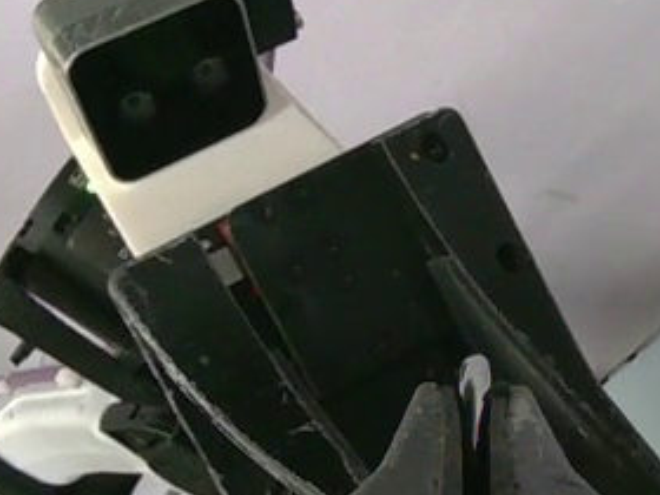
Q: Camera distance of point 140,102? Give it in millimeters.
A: Around 234 millimeters.
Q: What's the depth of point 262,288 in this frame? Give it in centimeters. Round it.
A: Approximately 22 centimeters.
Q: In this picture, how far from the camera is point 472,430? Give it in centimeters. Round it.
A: Maybe 13 centimeters.
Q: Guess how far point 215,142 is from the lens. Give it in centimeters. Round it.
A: Somewhere near 25 centimeters.
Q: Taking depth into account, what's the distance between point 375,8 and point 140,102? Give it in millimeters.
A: About 490 millimeters.
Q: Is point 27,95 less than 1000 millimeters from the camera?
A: Yes.
